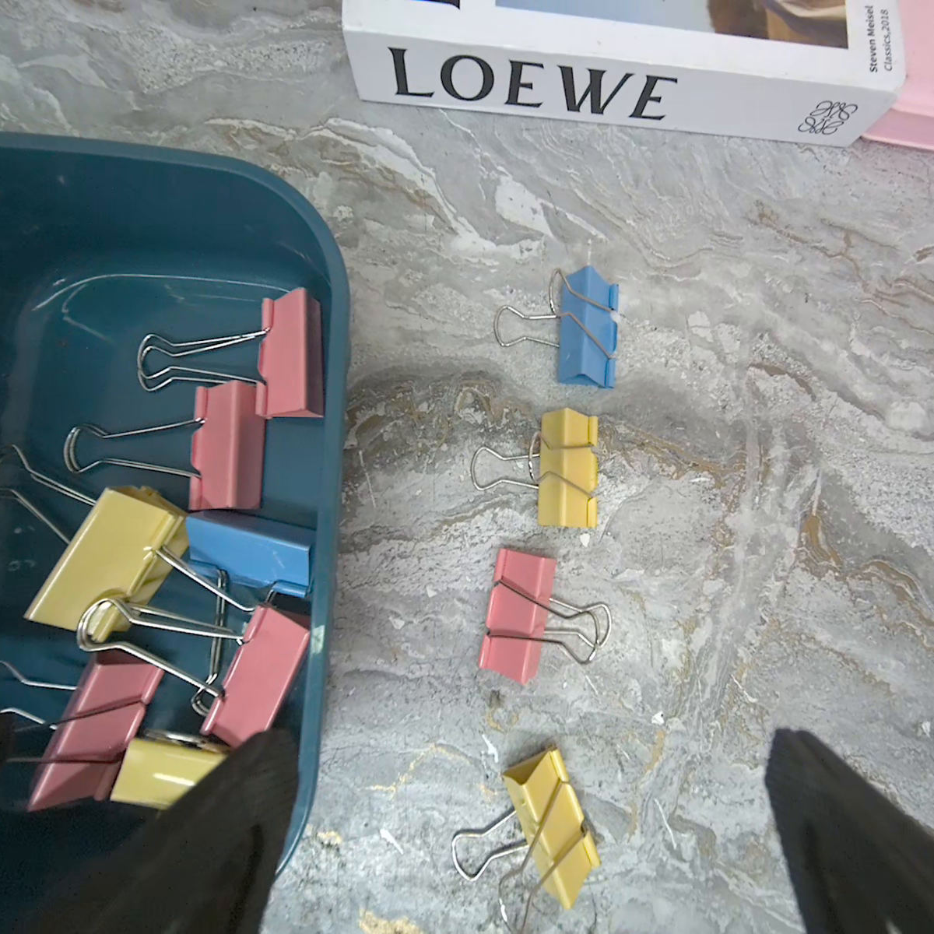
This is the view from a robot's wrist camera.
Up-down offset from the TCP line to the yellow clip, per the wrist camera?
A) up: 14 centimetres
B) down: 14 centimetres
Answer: B
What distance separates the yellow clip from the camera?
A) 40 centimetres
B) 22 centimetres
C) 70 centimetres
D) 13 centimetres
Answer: B
